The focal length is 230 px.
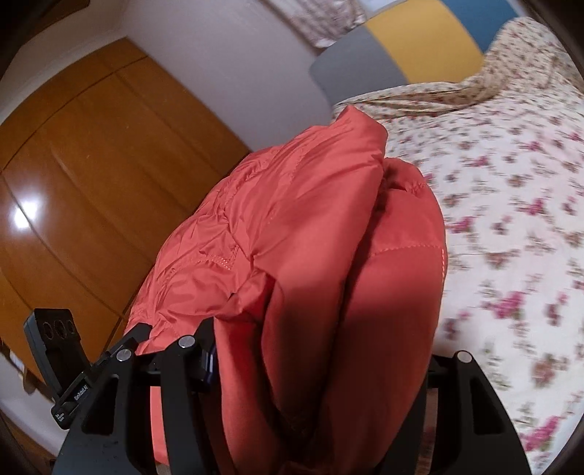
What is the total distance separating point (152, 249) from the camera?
1143 millimetres

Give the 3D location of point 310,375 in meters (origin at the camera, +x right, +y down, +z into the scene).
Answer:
(0.006, 0.041, 0.063)

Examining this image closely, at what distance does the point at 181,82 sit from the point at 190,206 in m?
1.14

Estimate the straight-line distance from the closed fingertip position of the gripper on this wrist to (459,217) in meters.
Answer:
0.22

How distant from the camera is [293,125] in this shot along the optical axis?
1.40m

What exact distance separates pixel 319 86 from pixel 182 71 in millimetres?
1265

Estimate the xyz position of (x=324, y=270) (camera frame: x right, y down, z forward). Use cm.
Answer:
(1.0, 0.7, 6.9)

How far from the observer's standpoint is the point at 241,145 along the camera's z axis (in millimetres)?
1657

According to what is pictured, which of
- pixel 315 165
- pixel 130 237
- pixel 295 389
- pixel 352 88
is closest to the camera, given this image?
pixel 295 389

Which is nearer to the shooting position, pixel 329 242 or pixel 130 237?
pixel 329 242

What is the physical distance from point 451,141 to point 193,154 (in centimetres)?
153.8

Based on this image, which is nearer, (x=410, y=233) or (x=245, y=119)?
(x=410, y=233)

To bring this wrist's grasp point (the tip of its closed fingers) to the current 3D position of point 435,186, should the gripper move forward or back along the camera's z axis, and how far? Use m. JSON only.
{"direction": "forward", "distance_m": 0.129}

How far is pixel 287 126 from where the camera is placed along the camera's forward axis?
1419 mm

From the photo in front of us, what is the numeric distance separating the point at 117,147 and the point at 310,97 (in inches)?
49.97

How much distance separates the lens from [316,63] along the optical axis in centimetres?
79.3

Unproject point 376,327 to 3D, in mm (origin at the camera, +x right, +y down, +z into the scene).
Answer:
(25, 24, 60)

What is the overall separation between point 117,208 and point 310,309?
1.41 meters

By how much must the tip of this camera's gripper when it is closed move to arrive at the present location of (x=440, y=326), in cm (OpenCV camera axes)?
(12.6, 3.2, 2.4)

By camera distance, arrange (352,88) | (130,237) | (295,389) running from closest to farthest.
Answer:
(295,389) < (352,88) < (130,237)

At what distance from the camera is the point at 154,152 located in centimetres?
119.1

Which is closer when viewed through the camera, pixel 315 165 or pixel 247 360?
pixel 247 360

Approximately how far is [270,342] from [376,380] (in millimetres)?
34

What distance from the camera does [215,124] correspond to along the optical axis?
1521 millimetres

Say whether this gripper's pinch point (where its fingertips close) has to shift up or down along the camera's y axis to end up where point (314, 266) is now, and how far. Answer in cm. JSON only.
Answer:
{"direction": "up", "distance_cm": 3.0}

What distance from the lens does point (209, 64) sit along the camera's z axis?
115.0 centimetres

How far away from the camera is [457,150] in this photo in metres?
0.26
